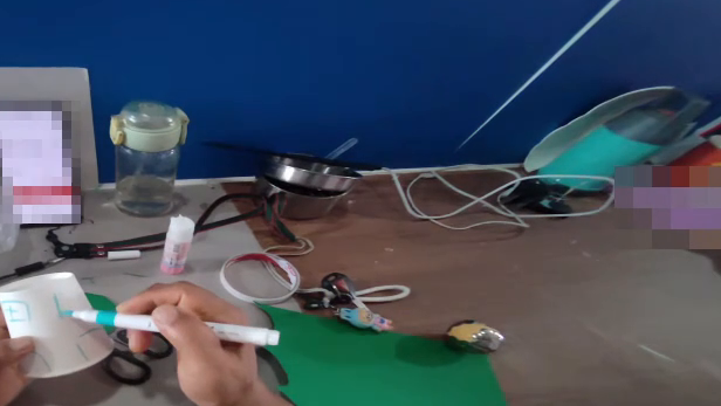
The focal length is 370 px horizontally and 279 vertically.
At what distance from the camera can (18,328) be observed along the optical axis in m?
0.154

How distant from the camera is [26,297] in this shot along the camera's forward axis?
15.6 centimetres

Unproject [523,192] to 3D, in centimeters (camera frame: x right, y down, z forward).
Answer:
(22.3, -0.9, 78.0)

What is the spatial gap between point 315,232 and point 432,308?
171 millimetres

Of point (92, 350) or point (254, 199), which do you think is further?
point (254, 199)

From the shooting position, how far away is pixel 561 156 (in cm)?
87.8

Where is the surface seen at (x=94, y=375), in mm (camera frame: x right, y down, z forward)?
(-193, 181, 225)

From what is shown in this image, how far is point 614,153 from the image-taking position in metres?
0.854

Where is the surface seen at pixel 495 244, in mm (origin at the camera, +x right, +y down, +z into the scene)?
(165, 81, 644)

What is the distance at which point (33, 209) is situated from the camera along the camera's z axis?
0.988 feet

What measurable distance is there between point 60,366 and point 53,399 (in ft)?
0.298

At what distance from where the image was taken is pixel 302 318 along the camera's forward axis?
377mm

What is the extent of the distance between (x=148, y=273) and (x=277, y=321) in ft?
0.488

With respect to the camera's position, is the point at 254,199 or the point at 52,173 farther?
the point at 254,199

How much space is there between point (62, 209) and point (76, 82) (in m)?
0.166

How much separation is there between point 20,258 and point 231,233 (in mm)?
251

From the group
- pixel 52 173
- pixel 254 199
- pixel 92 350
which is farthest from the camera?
pixel 254 199

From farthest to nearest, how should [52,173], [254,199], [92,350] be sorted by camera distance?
[254,199] > [52,173] > [92,350]

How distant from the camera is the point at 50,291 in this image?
16.7 cm

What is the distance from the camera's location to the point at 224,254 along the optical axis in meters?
0.413

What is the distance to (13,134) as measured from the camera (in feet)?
0.977

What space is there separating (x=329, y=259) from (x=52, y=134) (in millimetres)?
373
